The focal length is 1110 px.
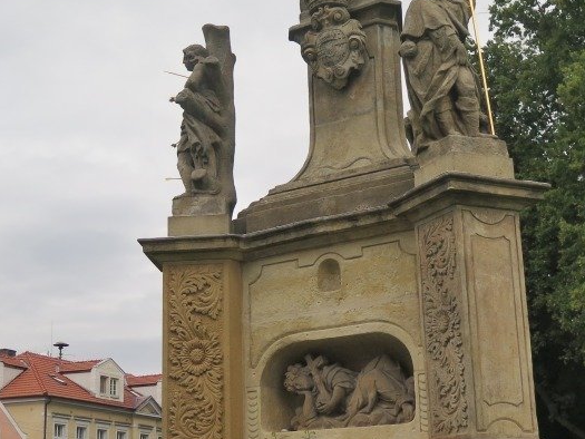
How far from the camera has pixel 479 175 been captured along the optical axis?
32.2 ft

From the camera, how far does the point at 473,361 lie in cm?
939

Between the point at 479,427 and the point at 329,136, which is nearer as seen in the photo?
the point at 479,427

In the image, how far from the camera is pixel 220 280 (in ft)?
37.5

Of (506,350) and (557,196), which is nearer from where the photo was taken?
(506,350)

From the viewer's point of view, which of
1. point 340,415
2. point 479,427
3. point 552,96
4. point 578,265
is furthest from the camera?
point 552,96

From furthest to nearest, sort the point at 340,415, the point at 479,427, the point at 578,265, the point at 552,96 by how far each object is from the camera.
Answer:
1. the point at 552,96
2. the point at 578,265
3. the point at 340,415
4. the point at 479,427

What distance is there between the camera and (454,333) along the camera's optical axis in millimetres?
9653

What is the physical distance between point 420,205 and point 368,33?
2659 millimetres

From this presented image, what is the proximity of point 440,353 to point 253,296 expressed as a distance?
95.4 inches

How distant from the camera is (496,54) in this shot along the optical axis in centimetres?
2489

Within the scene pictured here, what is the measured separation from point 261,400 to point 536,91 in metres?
14.1

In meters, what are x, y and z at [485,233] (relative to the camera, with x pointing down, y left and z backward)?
(0.12, -1.70, -9.83)

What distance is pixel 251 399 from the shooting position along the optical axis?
1116cm

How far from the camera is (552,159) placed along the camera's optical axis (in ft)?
70.2

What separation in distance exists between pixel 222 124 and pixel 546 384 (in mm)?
14374

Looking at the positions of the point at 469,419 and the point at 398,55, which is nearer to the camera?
the point at 469,419

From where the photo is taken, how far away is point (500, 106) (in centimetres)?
2390

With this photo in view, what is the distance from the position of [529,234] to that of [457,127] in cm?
1284

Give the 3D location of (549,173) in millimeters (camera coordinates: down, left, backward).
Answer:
(-887, -4928, -21303)

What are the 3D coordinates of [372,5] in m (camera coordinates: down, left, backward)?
(-2.30, -0.86, -11.85)

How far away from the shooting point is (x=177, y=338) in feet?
37.3

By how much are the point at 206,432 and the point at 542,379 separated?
14.7 m
